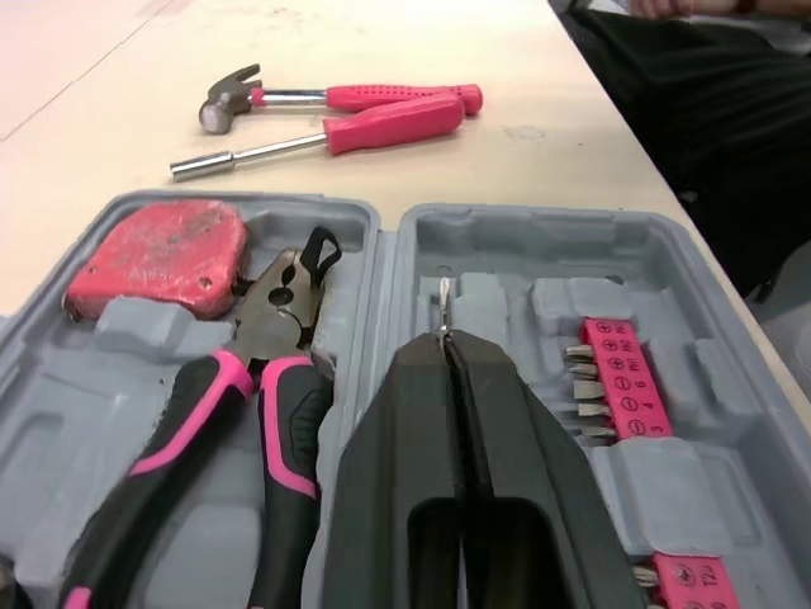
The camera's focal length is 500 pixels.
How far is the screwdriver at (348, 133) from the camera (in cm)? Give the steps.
Physical size ≈ 17.6 cm
Endpoints: (170, 169), (464, 110)
Size in the image = √((464 - 170)² + (169 - 110)²) = 300 px
Depth = focal length × physical size / size in the image = 500 × 17.6 / 300 = 29.3 cm
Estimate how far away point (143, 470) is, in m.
0.130
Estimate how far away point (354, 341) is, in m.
0.170
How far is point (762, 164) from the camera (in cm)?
76.5
